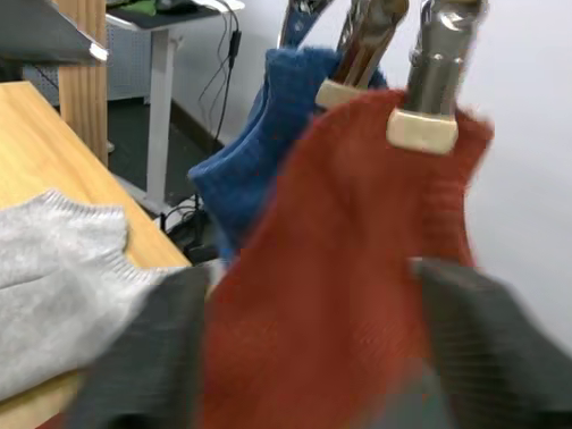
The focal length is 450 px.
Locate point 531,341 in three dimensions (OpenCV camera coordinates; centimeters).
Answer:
(3.8, 2.0, 6.8)

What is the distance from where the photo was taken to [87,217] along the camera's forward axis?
336mm

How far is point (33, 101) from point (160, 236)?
264mm

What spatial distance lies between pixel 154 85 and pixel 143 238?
2.913ft

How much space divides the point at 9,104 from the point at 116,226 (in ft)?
0.803

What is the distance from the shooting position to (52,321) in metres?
0.252

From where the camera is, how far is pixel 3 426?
210mm

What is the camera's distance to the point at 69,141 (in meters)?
0.431

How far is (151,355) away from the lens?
64 millimetres

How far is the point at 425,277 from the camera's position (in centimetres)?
9.8

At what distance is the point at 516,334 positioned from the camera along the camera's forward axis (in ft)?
0.228

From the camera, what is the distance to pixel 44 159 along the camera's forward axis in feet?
1.307

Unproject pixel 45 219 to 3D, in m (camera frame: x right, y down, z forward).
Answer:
(-0.180, 0.004, 0.326)

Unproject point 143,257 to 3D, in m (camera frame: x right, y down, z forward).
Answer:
(-0.105, 0.032, 0.323)

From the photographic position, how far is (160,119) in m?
1.178

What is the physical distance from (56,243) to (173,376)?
28.3 cm

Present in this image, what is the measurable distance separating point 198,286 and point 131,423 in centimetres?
3.3

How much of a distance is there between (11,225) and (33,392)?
0.449ft
